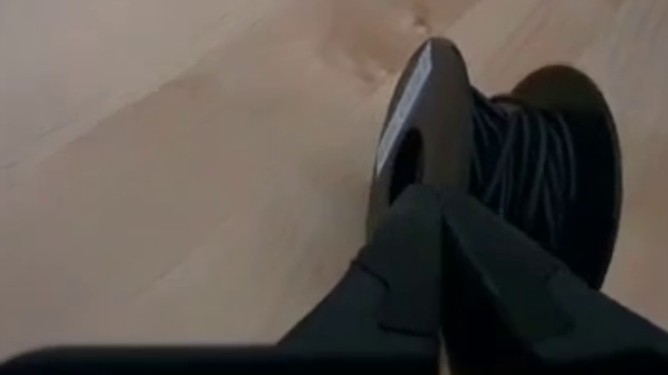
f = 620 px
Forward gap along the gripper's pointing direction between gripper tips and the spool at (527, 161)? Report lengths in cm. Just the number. 3.5
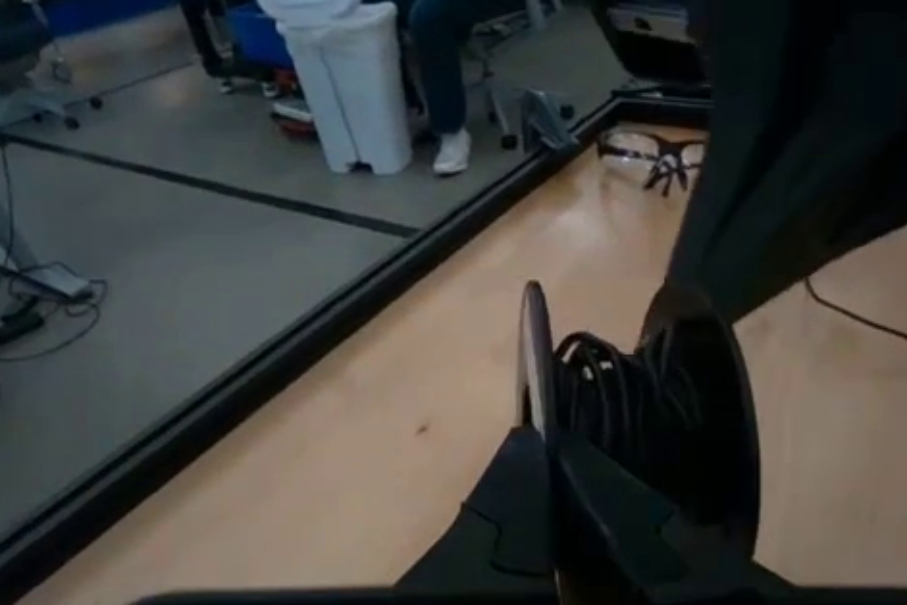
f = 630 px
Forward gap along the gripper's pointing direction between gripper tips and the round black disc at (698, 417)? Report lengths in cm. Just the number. 2.2
